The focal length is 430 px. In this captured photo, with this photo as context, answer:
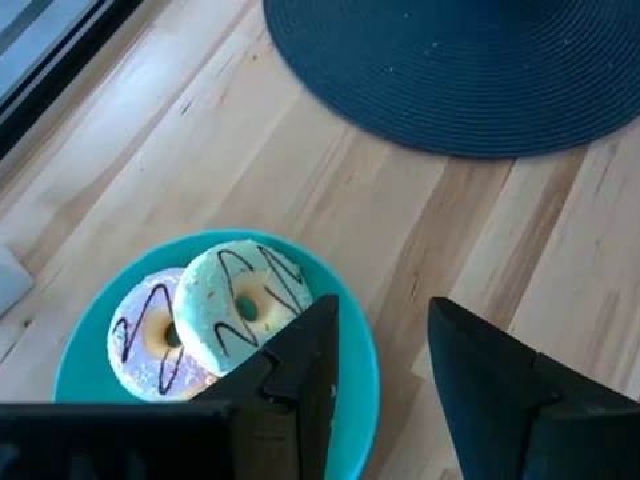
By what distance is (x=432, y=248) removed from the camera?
0.30 meters

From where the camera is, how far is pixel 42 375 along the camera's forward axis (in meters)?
0.30

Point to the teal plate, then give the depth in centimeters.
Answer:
(98, 348), 28.3 centimeters

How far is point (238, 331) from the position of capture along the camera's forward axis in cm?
24.2

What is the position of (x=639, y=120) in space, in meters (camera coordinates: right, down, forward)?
(0.247, -0.092, 0.315)

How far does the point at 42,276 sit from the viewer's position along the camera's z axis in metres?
0.33

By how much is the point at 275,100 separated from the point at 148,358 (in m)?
0.21

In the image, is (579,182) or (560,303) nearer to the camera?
(560,303)

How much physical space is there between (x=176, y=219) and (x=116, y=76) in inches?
5.90

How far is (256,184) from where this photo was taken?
0.33 meters

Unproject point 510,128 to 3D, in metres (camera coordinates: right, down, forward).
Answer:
(0.146, -0.086, 0.322)

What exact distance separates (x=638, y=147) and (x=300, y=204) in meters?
0.26

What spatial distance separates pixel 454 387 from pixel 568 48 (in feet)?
1.19

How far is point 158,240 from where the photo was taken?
326 mm

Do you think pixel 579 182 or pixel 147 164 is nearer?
pixel 579 182

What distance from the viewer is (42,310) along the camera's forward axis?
0.32m

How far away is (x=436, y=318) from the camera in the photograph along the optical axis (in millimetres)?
96
